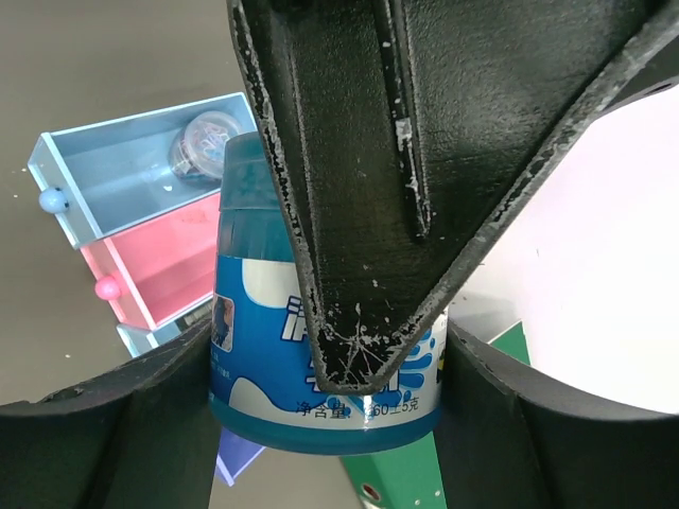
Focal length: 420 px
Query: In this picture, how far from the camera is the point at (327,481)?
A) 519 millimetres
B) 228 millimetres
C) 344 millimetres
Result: A
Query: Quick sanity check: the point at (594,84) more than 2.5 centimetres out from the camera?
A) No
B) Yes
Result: B
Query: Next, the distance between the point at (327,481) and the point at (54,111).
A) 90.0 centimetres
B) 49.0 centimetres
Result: B
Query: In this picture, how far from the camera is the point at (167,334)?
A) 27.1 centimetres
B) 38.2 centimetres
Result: B
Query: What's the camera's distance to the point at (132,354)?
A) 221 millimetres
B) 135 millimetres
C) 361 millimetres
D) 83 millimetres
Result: C
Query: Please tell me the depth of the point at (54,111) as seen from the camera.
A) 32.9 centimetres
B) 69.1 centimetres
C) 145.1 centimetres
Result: A
